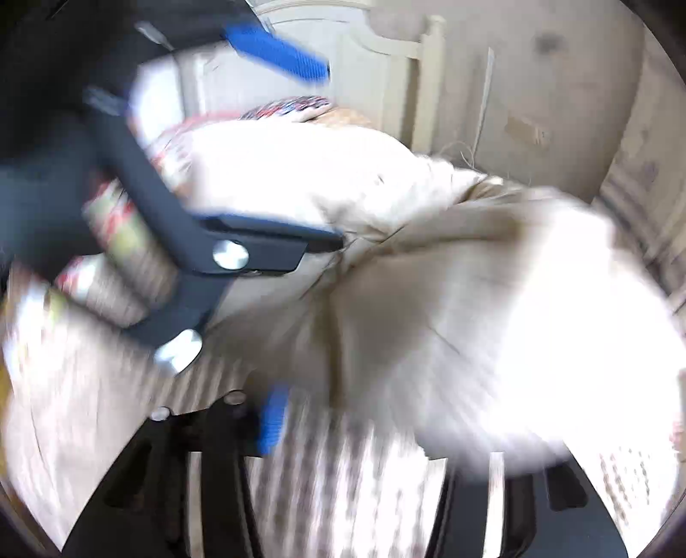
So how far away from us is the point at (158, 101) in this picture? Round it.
123 centimeters
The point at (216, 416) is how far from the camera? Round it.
7 centimeters
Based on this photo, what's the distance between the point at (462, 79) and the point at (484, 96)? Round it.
10 centimeters
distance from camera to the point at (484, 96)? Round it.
64 centimeters
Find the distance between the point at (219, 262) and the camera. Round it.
7 centimeters
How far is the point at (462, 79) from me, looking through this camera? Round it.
64 centimeters
